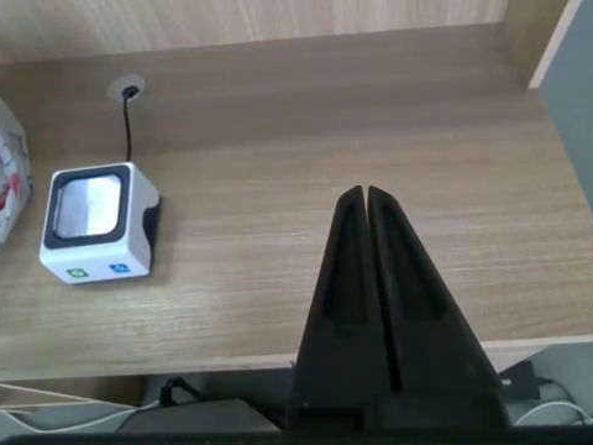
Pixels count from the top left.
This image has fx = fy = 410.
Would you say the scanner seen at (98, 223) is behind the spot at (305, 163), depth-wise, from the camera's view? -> No
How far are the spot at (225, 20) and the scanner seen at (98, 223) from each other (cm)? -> 37.2
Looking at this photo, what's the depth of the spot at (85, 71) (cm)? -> 61.6
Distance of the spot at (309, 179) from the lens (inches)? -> 19.1
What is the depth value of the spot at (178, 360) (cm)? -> 40.6
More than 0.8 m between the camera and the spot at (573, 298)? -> No
